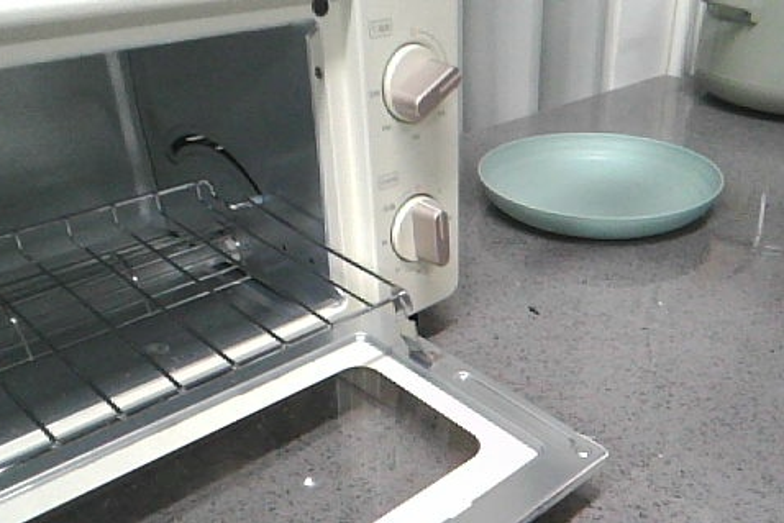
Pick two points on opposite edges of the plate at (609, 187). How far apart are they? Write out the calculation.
Real span: about 18.6 cm
Opposite edges: (484, 186), (722, 186)
Apparent span = 722 - 484 = 238 px
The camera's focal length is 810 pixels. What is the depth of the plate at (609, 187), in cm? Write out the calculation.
Depth = focal length * real span / apparent span = 810 * 18.6 / 238 = 63.3 cm
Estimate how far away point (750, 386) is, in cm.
43.7
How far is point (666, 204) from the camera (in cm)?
64.0
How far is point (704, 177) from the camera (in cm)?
66.1
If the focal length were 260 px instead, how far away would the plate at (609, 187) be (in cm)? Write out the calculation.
Depth = focal length * real span / apparent span = 260 * 18.6 / 238 = 20.3 cm
